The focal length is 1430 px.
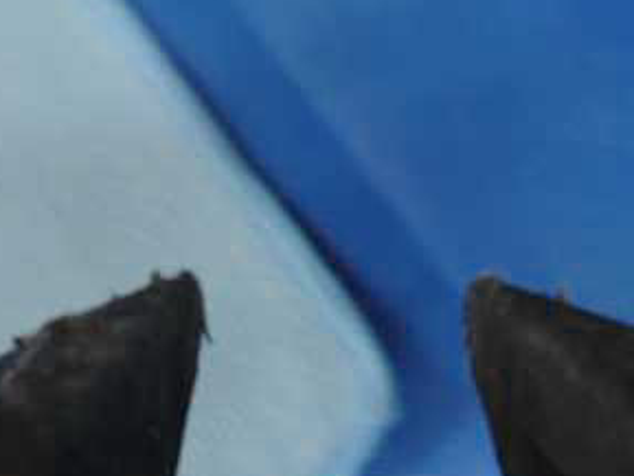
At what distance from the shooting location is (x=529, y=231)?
252mm

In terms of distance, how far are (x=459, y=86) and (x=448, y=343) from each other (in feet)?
0.154

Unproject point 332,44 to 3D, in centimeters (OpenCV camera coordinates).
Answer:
(0.3, -3.5, 26.0)

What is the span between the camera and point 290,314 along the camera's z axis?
248 millimetres

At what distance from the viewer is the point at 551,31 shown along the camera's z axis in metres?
0.261

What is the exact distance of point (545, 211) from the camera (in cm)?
25.3

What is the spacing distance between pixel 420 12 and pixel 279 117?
33 millimetres

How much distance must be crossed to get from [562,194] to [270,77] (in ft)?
0.185

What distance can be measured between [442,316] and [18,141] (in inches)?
3.21

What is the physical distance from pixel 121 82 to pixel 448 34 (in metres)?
0.060

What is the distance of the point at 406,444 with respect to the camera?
243mm

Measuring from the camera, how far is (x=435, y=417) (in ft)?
0.801

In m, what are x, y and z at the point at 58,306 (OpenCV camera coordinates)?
(-0.045, 0.012, 0.247)

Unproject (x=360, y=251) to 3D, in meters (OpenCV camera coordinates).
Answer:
(0.008, 0.002, 0.251)

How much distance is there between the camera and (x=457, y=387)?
9.66 inches

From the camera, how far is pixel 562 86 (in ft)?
0.848

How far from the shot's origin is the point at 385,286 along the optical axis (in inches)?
9.82

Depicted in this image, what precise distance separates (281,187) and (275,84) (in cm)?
1.9
